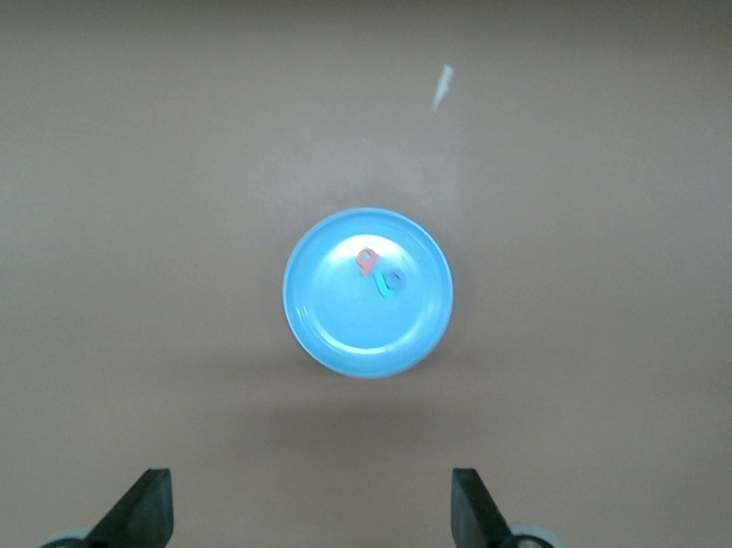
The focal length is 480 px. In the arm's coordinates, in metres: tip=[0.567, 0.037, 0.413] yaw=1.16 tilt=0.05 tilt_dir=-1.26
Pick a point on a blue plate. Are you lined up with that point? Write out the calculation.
Blue plate: pixel (340, 331)
Spot straight below the gripper: (347, 310)
Error right in the image ≈ -0.010 m
Error up in the image ≈ -0.026 m
Image right, in the arm's axes = (cos(yaw), sin(yaw)) = (cos(1.16), sin(1.16)) = (0.399, 0.917)
Image up, in the arm's axes = (-sin(yaw), cos(yaw)) = (-0.917, 0.399)
Move = error right × image right + error up × image up = -0.010 × (0.399, 0.917) + (-0.026) × (-0.917, 0.399) = (0.020, -0.020) m
New position = tip + move = (0.567, 0.037) + (0.020, -0.020) = (0.587, 0.017) m
Length of the move = √(0.020² + (-0.020)²) = 0.028 m
Lined up (within 0.02 m)? 0.028 ≥ 0.02, so no
